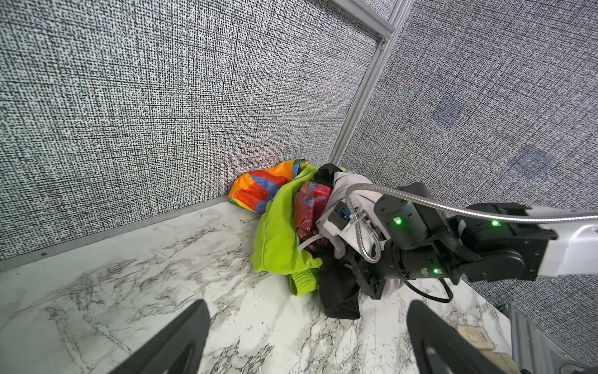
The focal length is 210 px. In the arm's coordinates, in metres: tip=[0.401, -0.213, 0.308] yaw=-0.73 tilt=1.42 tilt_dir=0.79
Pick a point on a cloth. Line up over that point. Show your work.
Cloth: pixel (339, 291)
Where the gripper would land: below the picture
Error right in the picture: about 0.152 m
Error up in the picture: about 0.167 m
Picture right, in the arm's axes = (cos(yaw), sin(yaw)) = (cos(-0.73), sin(-0.73)) = (0.745, -0.667)
Picture up, in the arm's axes = (-sin(yaw), cos(yaw)) = (0.667, 0.745)
Move = error right * picture right + error up * picture up = 0.152 * (0.745, -0.667) + 0.167 * (0.667, 0.745) = (0.225, 0.023) m
Goal = tip + move = (0.401, -0.213) + (0.225, 0.023) = (0.626, -0.190) m
Distance to move = sqrt(0.225^2 + 0.023^2) = 0.226 m
Lined up before the move (within 0.02 m)? 0.226 >= 0.02, so no
